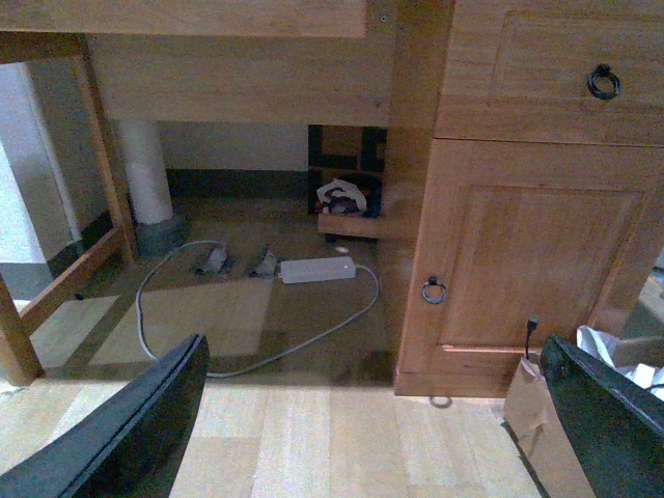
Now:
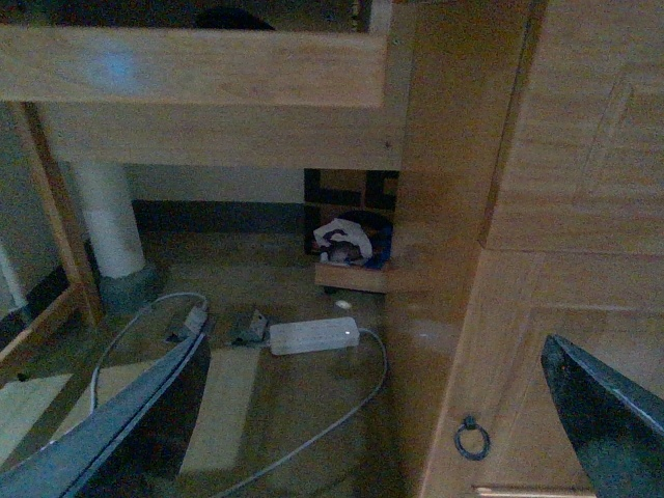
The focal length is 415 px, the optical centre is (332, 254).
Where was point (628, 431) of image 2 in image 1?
on the gripper
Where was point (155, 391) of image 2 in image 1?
on the gripper
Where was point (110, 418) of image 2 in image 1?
on the gripper
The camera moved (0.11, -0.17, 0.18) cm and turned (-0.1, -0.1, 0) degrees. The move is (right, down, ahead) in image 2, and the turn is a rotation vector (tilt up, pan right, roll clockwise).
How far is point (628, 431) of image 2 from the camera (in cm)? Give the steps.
Match in image 1: it moves with the camera, so can't triangulate
Depth by eye ≈ 7.5 cm
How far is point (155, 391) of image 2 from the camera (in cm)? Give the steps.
Match in image 1: it moves with the camera, so can't triangulate
Depth by eye ≈ 7.6 cm
